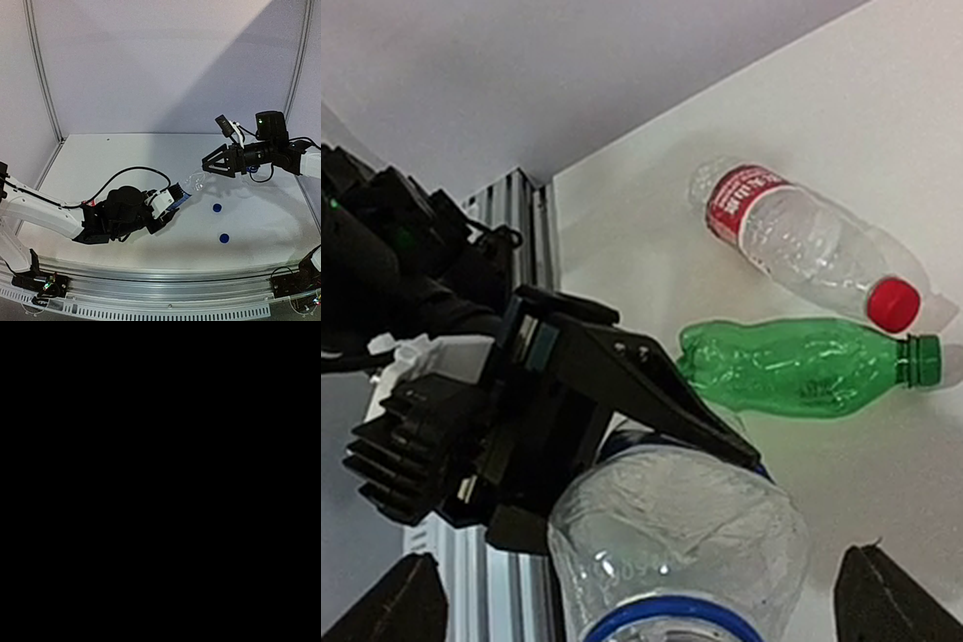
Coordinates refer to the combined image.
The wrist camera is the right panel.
| axial distance tip to the green bottle at (796,370) (inches) | 9.6 |
| the green bottle at (796,370) side-to-side offset relative to the gripper (inches) | 3.7 right |
| the red-label bottle at (796,237) approach depth from the gripper tips (inches) | 13.5 |
